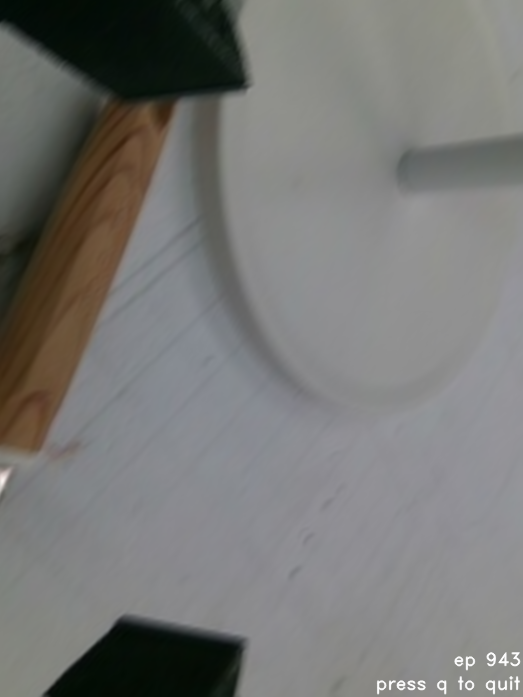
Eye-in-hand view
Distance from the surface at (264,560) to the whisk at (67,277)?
About 14.5 cm.

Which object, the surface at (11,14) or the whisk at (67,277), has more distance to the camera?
The whisk at (67,277).

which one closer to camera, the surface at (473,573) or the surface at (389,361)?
The surface at (389,361).

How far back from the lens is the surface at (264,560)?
About 22.5 cm.

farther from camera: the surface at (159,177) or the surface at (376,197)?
The surface at (376,197).

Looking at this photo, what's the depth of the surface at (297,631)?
About 24.7 cm.

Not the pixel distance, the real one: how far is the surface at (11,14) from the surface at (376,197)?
About 17.4 cm.

